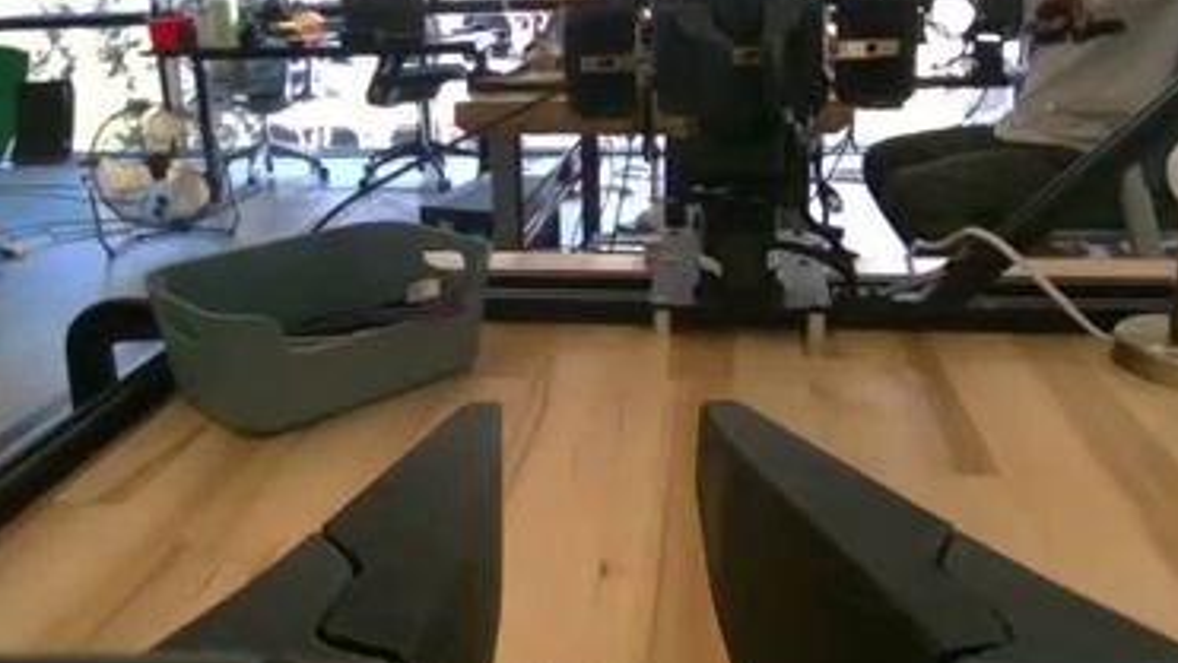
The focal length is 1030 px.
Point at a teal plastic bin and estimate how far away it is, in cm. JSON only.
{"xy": [268, 375], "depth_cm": 58.7}
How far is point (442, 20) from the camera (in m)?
4.177
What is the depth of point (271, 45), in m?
3.965
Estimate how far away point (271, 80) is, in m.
4.304
